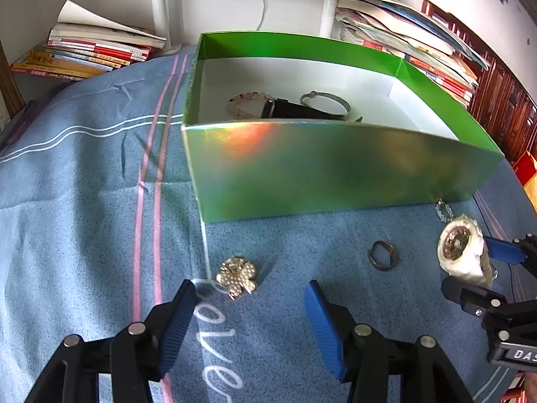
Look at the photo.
From the image, the width of the brooch is estimated at 0.9 in.
The camera is separated from the brooch by 5.0 in.
